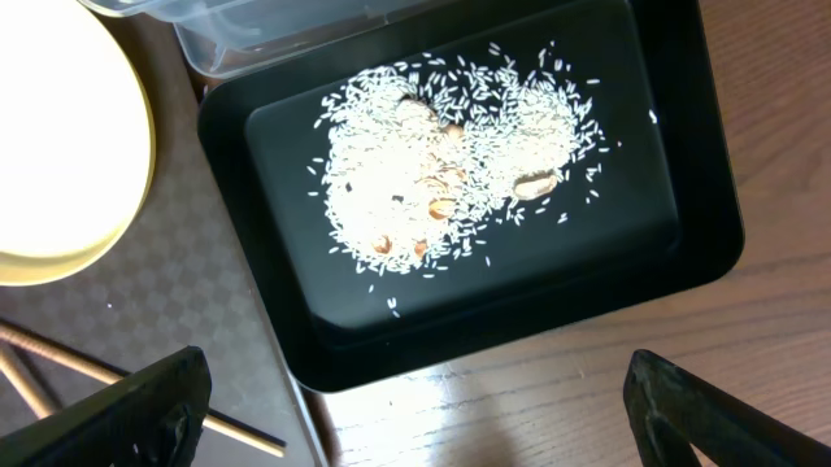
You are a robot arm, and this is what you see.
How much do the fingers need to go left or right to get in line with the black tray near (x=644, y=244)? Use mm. Right by 151mm.
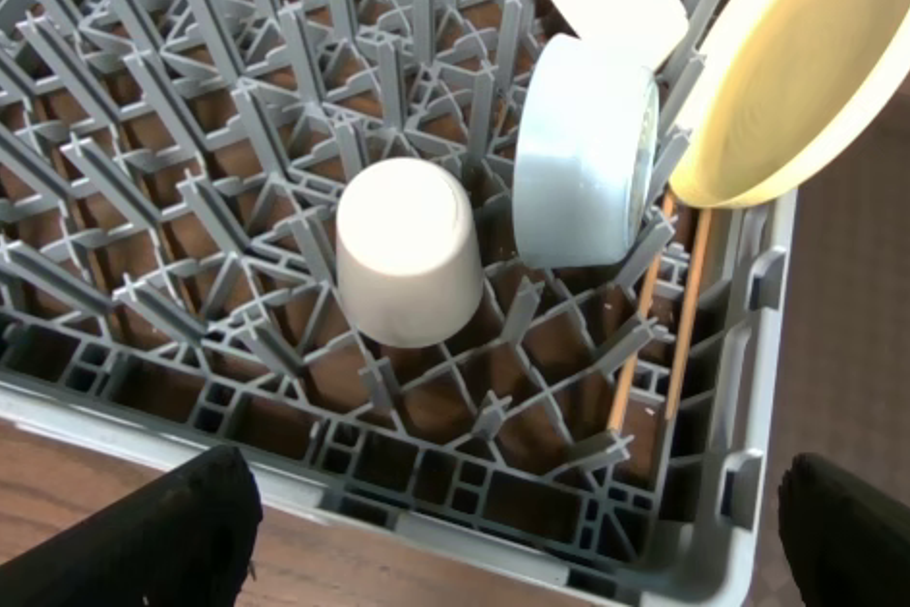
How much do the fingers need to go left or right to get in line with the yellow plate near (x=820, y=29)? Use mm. Right by 161mm.
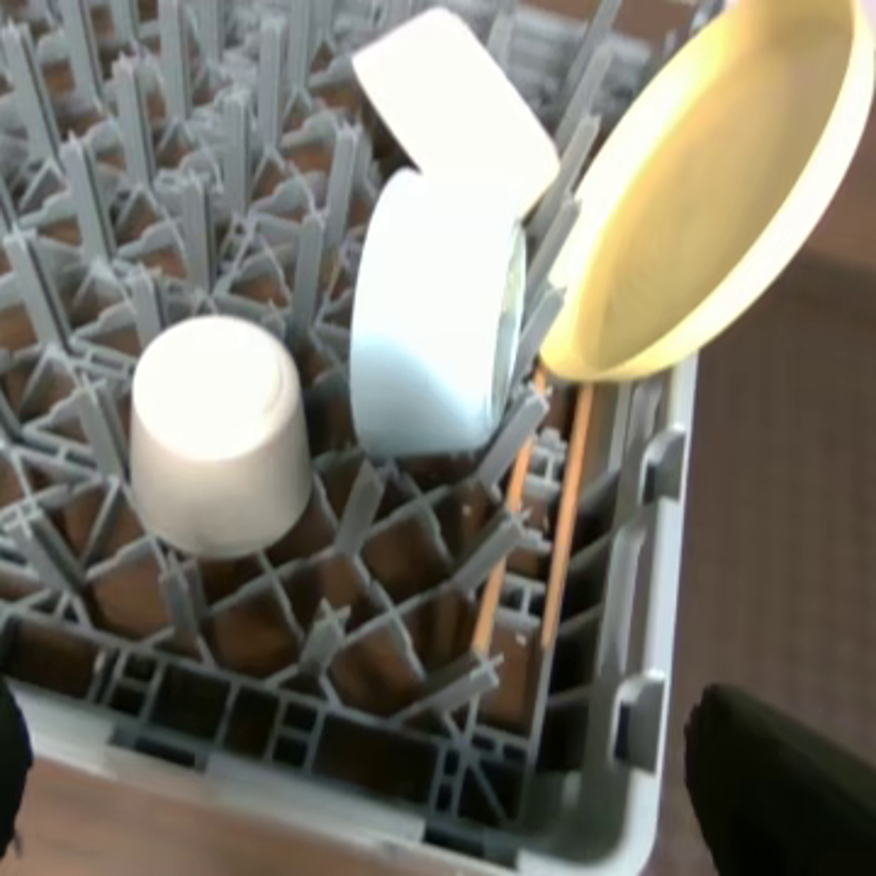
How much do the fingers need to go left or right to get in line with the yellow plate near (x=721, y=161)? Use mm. Right by 162mm.
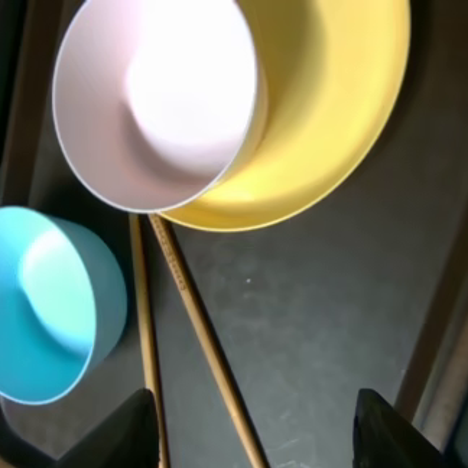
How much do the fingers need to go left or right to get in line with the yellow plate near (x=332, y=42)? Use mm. Right by 41mm.
